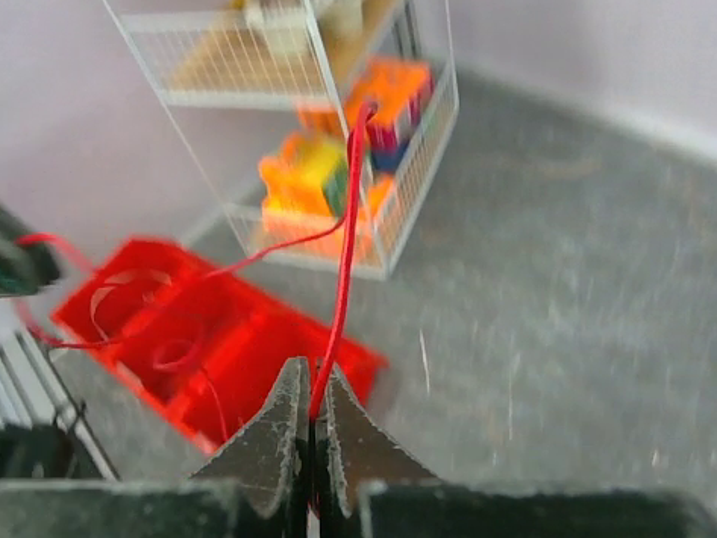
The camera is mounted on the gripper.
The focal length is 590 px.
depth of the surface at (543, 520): 33mm
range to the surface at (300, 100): 516mm
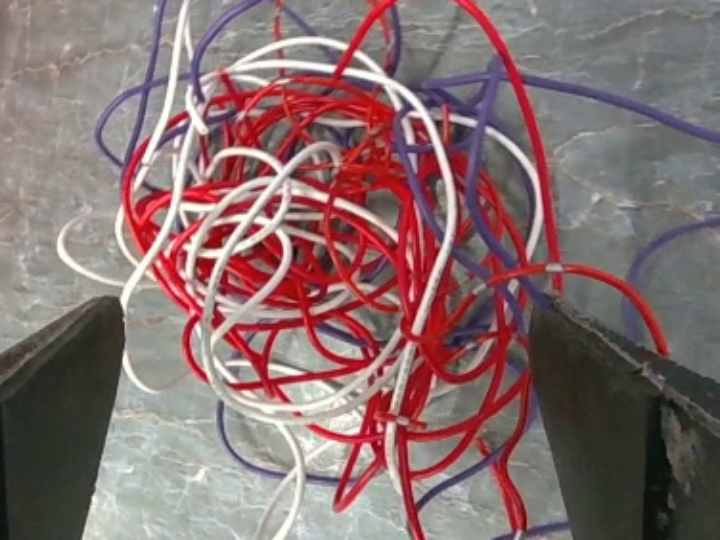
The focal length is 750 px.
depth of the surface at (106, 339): 139mm
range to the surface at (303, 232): 187mm
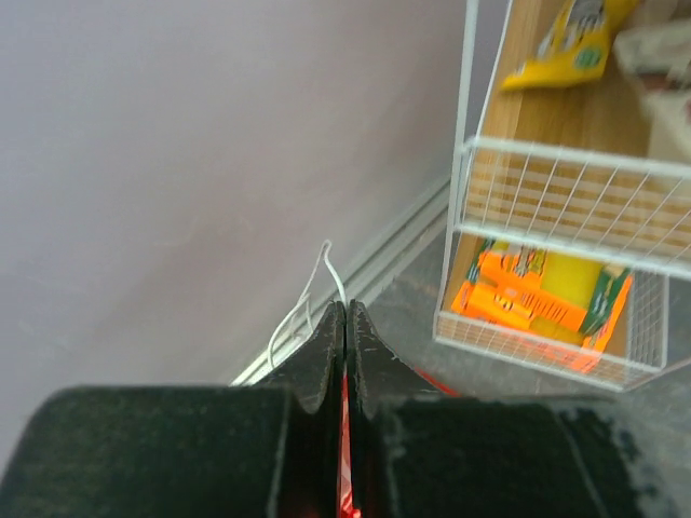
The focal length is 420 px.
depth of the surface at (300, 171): 399mm
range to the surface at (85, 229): 279mm
